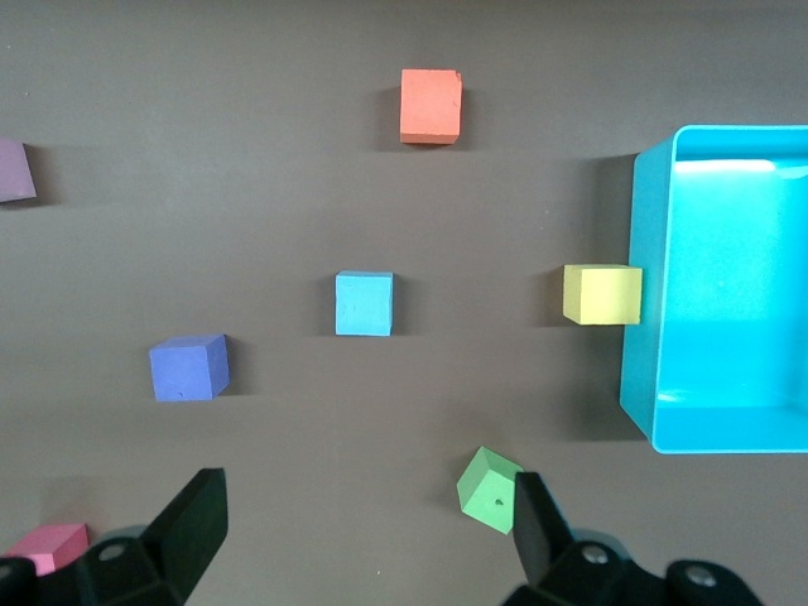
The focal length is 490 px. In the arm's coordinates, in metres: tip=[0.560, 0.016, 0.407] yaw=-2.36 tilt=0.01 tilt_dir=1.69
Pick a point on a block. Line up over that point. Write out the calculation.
Block: at (431, 91)
Where the gripper would land: (397, 311)
Error right in the image ≈ 0.039 m
Error up in the image ≈ 0.226 m
Image right, in the arm's axes = (cos(yaw), sin(yaw)) = (cos(-2.36), sin(-2.36)) = (-0.710, -0.704)
Image up, in the arm's axes = (-sin(yaw), cos(yaw)) = (0.704, -0.710)
Move = error right * image right + error up * image up = 0.039 * (-0.710, -0.704) + 0.226 * (0.704, -0.710) = (0.131, -0.188) m
New position = tip + move = (0.560, 0.016) + (0.131, -0.188) = (0.691, -0.172) m
Length of the move = sqrt(0.131^2 + (-0.188)^2) = 0.229 m
Lined up already (within 0.02 m)? 0.229 >= 0.02, so no
